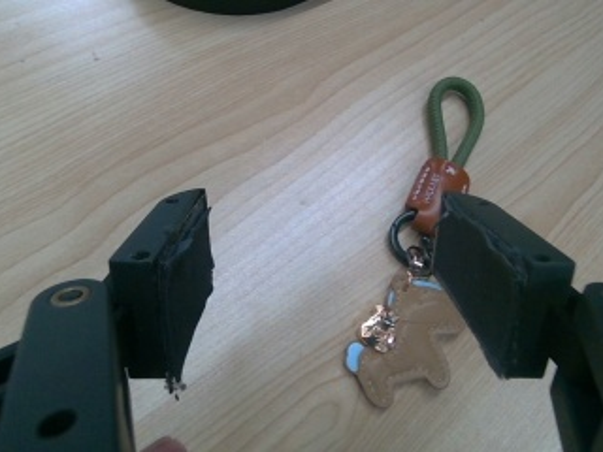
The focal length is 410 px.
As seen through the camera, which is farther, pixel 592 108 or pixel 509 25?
pixel 509 25

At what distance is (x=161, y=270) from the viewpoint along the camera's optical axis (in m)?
0.075

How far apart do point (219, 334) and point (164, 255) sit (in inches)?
3.87

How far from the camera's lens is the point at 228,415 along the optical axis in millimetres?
156

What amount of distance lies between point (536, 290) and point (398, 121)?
0.549 ft

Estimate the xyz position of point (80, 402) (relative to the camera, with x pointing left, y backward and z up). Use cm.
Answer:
(2.9, -5.3, -2.3)

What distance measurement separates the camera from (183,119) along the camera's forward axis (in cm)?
21.0

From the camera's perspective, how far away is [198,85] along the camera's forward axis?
0.220 m

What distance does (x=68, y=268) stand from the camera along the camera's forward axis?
0.560 feet

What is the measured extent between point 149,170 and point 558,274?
0.569 ft

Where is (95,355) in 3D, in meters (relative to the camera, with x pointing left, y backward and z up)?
(0.031, -0.060, -0.019)

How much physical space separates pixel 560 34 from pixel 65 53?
1.025 feet

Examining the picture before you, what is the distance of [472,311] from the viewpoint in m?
0.095

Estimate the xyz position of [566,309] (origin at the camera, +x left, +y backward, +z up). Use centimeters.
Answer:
(-4.9, -7.6, -1.6)

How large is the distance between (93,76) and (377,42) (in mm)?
166

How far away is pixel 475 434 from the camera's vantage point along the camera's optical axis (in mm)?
165

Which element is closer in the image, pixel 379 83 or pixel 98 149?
pixel 98 149

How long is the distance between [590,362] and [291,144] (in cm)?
16.9

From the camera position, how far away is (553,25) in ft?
0.920

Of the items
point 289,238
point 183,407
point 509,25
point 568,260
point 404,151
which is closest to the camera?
point 568,260

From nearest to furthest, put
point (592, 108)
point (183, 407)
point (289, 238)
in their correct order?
1. point (183, 407)
2. point (289, 238)
3. point (592, 108)

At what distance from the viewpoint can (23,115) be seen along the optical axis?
19.8cm
